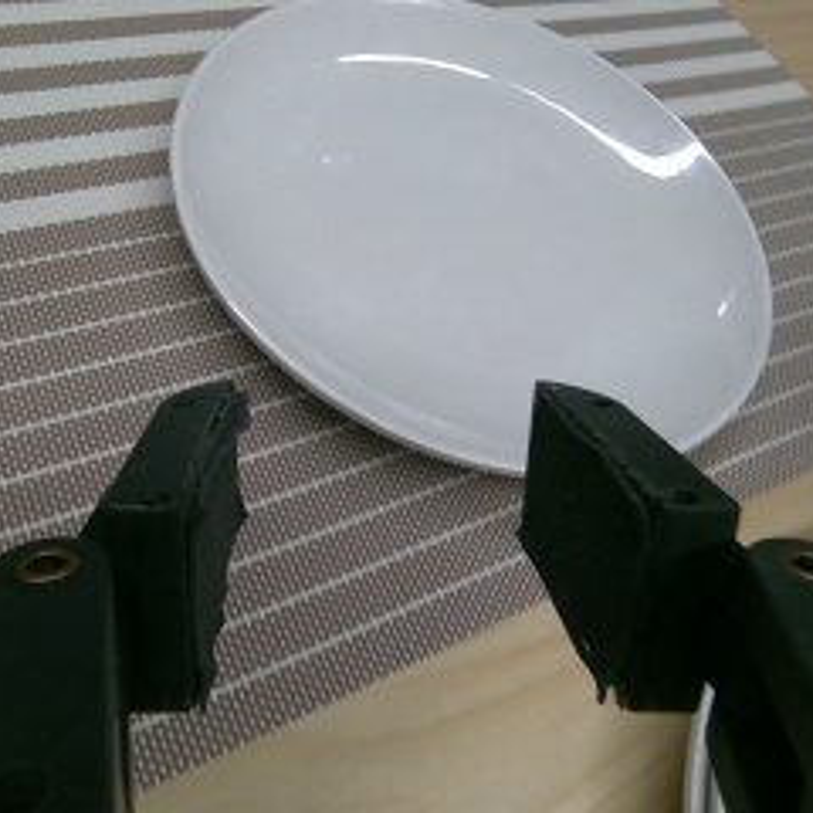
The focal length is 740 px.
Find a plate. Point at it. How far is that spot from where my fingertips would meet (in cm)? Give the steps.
Where the fingertips would meet: pixel (388, 455), depth ≈ 11.4 cm
Plate: pixel (465, 225), depth ≈ 24.9 cm
Ahead = object depth - fingertip depth = 24.9 - 11.4 = 13.5 cm
Right of the fingertips ≈ 3.8 cm
Down from the fingertips ≈ -6.9 cm
Straight-line distance = √(ahead² + right² + down²) = √(13.5² + 3.8² + (-6.9)²) = 15.6 cm
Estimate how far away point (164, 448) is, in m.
0.085
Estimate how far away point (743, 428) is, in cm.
23.7
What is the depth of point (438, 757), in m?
0.168
